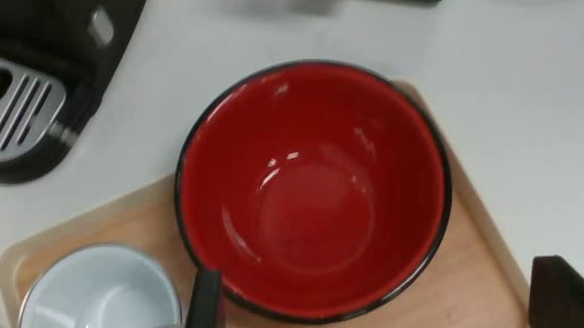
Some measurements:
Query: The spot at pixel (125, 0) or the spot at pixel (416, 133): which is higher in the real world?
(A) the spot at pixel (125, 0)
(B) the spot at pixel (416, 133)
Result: B
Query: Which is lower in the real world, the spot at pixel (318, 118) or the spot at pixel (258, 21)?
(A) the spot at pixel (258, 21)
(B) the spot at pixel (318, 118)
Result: A
